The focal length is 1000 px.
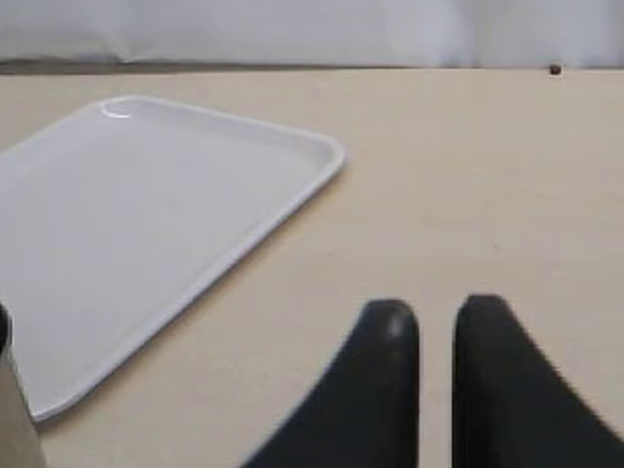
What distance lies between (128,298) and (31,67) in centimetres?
33.0

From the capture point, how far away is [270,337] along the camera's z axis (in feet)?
1.53

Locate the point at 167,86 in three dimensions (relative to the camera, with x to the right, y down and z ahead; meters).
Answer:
(-0.103, -0.106, 0.718)

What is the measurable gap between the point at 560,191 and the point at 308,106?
19.6 cm

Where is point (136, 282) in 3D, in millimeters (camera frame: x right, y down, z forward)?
(-87, 24, 512)

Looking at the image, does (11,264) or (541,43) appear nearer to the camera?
(11,264)

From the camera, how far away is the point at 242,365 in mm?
452

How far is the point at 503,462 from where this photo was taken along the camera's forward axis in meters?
0.08

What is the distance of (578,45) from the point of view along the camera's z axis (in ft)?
2.21

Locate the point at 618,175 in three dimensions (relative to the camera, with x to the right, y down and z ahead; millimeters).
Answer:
(175, -33, 558)

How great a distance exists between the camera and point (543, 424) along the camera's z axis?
8.6 cm

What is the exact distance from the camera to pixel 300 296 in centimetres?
48.9

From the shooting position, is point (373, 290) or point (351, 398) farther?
point (373, 290)

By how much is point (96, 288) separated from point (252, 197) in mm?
106

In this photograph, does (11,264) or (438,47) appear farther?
(438,47)

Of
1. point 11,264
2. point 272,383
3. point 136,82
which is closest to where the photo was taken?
point 272,383

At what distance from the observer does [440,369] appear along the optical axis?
436 mm

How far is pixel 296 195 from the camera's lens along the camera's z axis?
0.55 metres

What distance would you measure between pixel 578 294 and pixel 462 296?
5.5 cm

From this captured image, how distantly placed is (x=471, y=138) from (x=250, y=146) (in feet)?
0.45

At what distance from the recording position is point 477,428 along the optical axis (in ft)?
0.31

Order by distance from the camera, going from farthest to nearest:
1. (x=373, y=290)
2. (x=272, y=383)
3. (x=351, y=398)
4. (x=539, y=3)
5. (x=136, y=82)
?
1. (x=136, y=82)
2. (x=539, y=3)
3. (x=373, y=290)
4. (x=272, y=383)
5. (x=351, y=398)

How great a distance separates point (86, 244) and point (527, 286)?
0.766 ft
